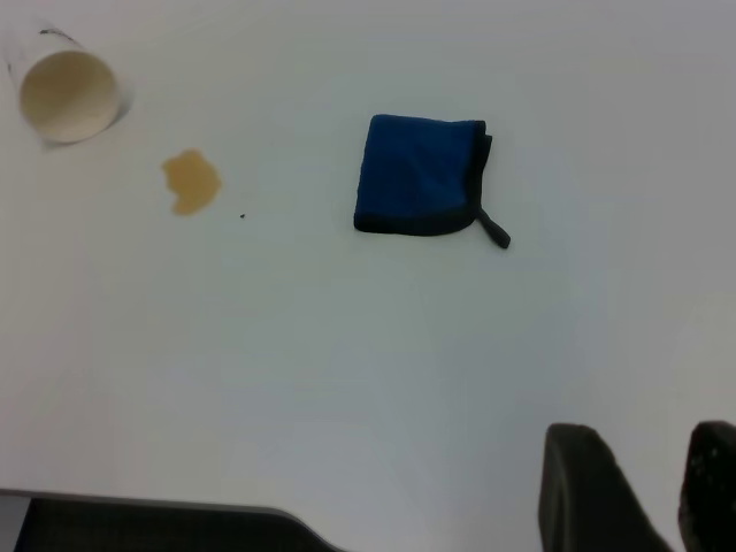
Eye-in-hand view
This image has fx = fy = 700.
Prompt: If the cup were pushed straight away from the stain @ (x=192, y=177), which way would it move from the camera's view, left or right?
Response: left

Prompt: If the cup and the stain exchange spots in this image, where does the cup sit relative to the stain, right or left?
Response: right

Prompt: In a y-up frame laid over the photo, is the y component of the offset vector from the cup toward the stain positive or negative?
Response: negative

